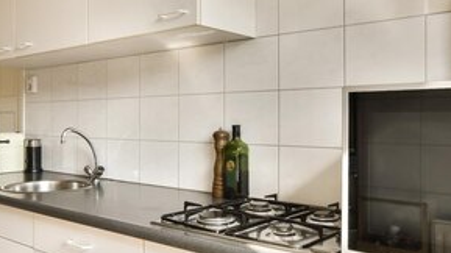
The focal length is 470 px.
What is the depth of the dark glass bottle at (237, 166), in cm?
167.2
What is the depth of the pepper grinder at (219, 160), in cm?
171.5
